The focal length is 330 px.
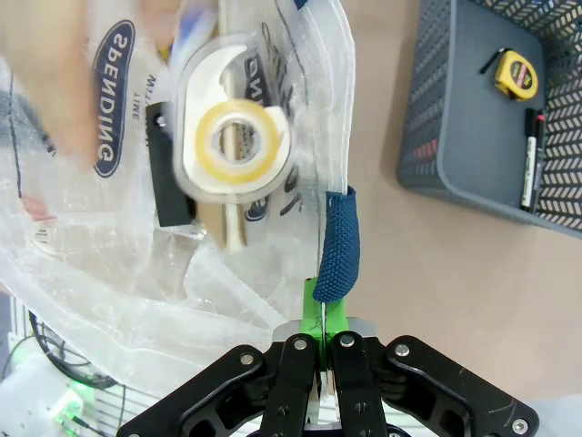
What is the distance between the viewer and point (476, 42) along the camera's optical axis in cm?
34.0

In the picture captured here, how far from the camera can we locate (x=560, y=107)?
311 mm

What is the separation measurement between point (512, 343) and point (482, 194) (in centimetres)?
22.1

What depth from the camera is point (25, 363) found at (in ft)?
1.52

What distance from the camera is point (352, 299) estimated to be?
1.173 feet

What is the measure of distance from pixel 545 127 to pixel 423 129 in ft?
0.79

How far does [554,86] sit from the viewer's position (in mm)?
323

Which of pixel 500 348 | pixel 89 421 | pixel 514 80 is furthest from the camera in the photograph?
pixel 89 421

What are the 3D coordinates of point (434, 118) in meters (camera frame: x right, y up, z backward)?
(0.115, 0.086, -0.240)

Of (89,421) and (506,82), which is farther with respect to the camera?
(89,421)

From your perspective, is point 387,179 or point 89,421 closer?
point 387,179

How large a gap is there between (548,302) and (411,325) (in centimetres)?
23.7

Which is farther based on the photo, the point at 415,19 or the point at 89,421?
the point at 89,421

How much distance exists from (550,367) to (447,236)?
0.33 m

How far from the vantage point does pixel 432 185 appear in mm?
250

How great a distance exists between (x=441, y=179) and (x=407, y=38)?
0.756 feet

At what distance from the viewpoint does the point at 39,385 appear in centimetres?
44.1

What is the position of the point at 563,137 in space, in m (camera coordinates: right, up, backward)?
(0.346, 0.111, -0.305)

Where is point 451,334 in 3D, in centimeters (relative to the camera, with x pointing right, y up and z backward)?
(20.1, -13.8, -36.5)

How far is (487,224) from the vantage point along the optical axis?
1.173ft

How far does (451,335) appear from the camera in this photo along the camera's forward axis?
0.36m

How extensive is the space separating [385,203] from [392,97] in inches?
4.83

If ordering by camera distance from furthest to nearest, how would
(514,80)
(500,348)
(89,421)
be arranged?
1. (89,421)
2. (500,348)
3. (514,80)
